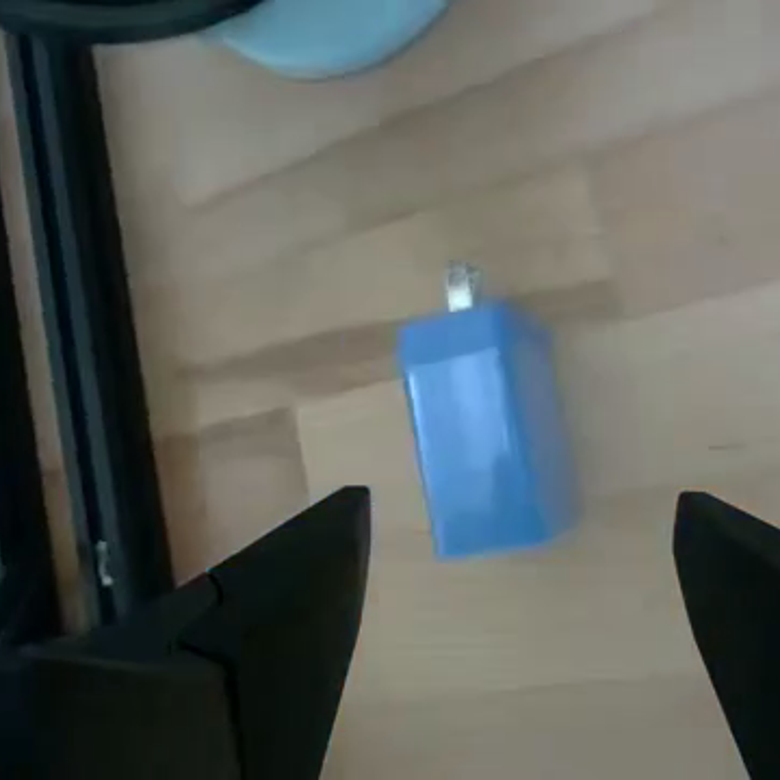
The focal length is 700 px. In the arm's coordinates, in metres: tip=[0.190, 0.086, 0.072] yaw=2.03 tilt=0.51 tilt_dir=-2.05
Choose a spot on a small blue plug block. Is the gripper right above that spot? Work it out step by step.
Small blue plug block: pixel (486, 425)
Spot straight below the gripper: (591, 483)
Gap right in the image ~ -0.017 m
Gap up in the image ~ 0.015 m
Image right, in the arm's axes = (cos(yaw), sin(yaw)) = (cos(2.03), sin(2.03)) = (-0.443, 0.896)
Image up, in the arm's axes = (-sin(yaw), cos(yaw)) = (-0.896, -0.443)
Move = gap right * image right + gap up * image up = -0.017 * (-0.443, 0.896) + 0.015 * (-0.896, -0.443) = (-0.006, -0.022) m
Target = tip + move = (0.190, 0.086) + (-0.006, -0.022) = (0.184, 0.064) m
Length of the move = sqrt((-0.006)**2 + (-0.022)**2) = 0.023 m
Lined up (within 0.02 m)? 0.023 >= 0.02, so no
